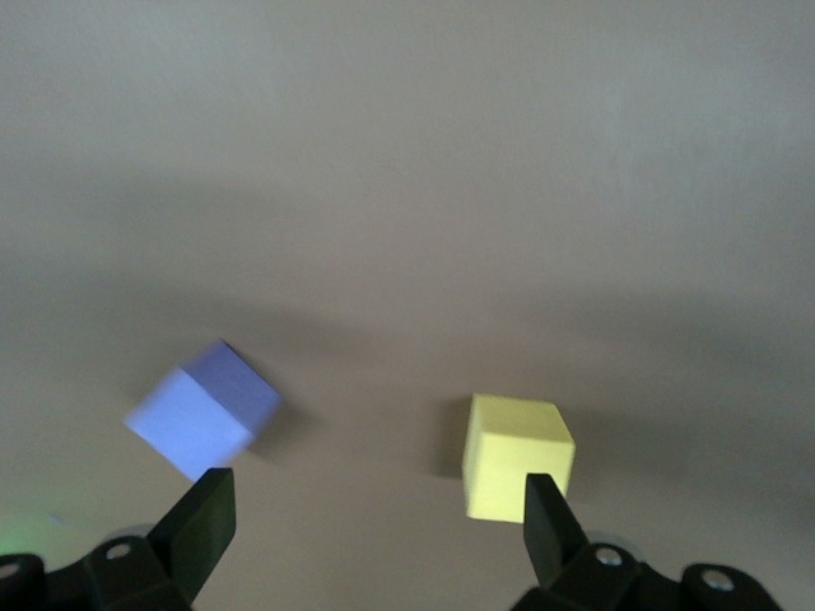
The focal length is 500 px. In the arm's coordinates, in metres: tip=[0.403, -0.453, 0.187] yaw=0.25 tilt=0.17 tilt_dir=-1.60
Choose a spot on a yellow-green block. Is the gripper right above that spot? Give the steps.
Yellow-green block: pixel (518, 438)
Where the gripper would land: (409, 329)
Offset right in the picture ≈ 0.070 m
Offset up in the picture ≈ -0.055 m
Picture right, in the arm's axes = (cos(yaw), sin(yaw)) = (cos(0.25), sin(0.25)) = (0.969, 0.247)
Picture up, in the arm's axes = (-sin(yaw), cos(yaw)) = (-0.247, 0.969)
Move = offset right × picture right + offset up × picture up = 0.070 × (0.969, 0.247) + (-0.055) × (-0.247, 0.969) = (0.081, -0.036) m
New position = tip + move = (0.403, -0.453) + (0.081, -0.036) = (0.484, -0.489) m
Distance to move = √(0.081² + (-0.036)²) = 0.089 m
Lined up (within 0.02 m)? 0.089 ≥ 0.02, so no
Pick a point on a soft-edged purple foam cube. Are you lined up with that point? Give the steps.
Soft-edged purple foam cube: pixel (208, 410)
Where the gripper would land: (409, 329)
Offset right in the picture ≈ -0.127 m
Offset up in the picture ≈ -0.038 m
Picture right, in the arm's axes = (cos(yaw), sin(yaw)) = (cos(0.25), sin(0.25)) = (0.969, 0.247)
Picture up, in the arm's axes = (-sin(yaw), cos(yaw)) = (-0.247, 0.969)
Move = offset right × picture right + offset up × picture up = -0.127 × (0.969, 0.247) + (-0.038) × (-0.247, 0.969) = (-0.114, -0.068) m
New position = tip + move = (0.403, -0.453) + (-0.114, -0.068) = (0.289, -0.521) m
Distance to move = √((-0.114)² + (-0.068)²) = 0.133 m
Lined up (within 0.02 m)? 0.133 ≥ 0.02, so no
